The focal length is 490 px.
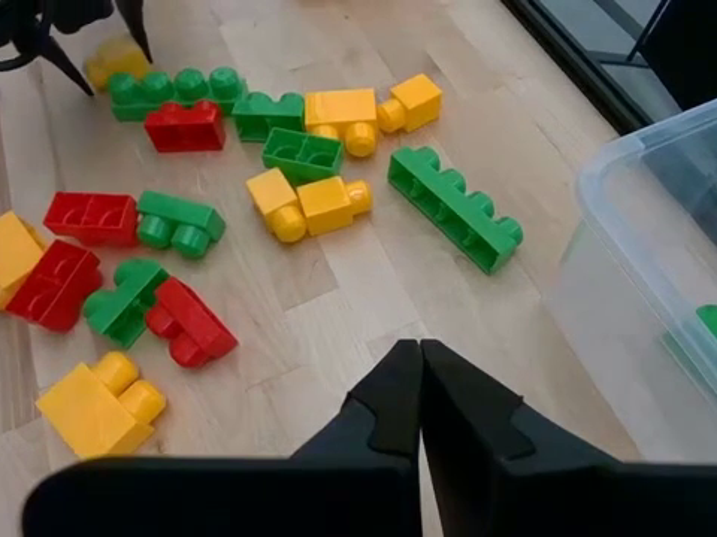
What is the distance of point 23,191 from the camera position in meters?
0.442

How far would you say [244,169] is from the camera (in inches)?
17.47

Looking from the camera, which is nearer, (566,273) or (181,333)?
(566,273)

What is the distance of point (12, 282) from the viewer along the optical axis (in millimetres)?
368

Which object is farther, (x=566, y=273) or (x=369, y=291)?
(x=369, y=291)

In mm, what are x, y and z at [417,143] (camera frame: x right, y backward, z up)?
(55, -449, 116)

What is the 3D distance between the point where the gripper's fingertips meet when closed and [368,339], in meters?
0.260

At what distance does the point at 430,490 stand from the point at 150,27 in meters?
0.547

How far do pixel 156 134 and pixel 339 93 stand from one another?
170 mm

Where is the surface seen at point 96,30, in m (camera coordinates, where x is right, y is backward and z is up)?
(-0.290, -0.541, 0.264)

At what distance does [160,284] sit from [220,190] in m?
0.107

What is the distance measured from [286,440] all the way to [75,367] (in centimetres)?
17.0

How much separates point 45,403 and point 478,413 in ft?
1.149

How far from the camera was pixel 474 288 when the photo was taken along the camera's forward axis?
0.381 meters

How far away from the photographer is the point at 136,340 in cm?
37.3

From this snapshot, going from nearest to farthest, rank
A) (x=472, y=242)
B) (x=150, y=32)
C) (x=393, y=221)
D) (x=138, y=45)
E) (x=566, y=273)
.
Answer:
(x=566, y=273), (x=472, y=242), (x=393, y=221), (x=138, y=45), (x=150, y=32)

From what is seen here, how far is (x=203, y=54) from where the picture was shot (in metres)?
0.516

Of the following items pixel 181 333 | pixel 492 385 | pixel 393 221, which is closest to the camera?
pixel 492 385

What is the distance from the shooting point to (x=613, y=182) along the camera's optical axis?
269 mm

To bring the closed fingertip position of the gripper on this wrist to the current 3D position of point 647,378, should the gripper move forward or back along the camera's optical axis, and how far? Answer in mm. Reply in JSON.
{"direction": "forward", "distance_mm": 171}

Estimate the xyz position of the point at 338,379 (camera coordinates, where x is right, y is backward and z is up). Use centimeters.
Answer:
(-1.4, -35.3, -8.1)

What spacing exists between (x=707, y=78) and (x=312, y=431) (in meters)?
1.628

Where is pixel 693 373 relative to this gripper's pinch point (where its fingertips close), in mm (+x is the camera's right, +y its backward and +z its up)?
(154, -125, -34)

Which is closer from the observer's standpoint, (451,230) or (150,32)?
(451,230)

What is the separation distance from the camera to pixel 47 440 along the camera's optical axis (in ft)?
1.125

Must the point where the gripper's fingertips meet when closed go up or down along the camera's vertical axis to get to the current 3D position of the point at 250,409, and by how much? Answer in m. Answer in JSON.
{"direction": "down", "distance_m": 0.082}

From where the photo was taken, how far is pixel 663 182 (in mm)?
298
